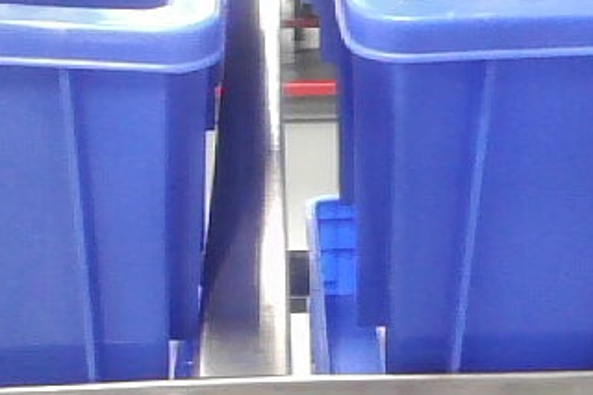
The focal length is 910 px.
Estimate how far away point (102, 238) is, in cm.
33.3
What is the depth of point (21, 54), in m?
0.28
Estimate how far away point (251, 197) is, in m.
0.47
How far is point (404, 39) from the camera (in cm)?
27.7
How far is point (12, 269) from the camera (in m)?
0.34
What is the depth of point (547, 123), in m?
0.31
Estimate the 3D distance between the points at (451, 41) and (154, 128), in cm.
10.3
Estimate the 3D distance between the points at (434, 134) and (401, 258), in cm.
5.2
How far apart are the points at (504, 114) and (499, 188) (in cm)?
2.9
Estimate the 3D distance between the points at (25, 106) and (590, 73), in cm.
18.8
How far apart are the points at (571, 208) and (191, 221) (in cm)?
14.6
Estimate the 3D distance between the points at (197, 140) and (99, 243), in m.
0.05
